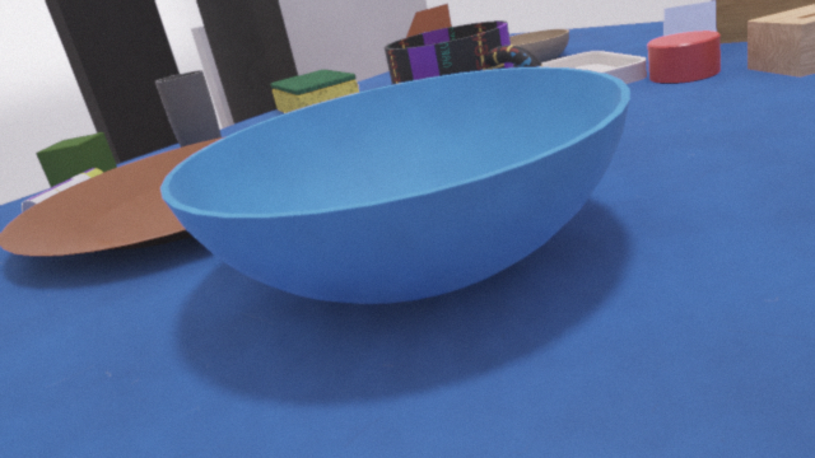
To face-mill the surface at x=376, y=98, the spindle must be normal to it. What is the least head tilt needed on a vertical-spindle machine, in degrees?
75°

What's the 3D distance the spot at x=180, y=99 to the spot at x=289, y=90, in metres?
0.115m

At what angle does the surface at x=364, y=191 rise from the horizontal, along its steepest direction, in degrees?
38°

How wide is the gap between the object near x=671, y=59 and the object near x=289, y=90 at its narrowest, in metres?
0.286m

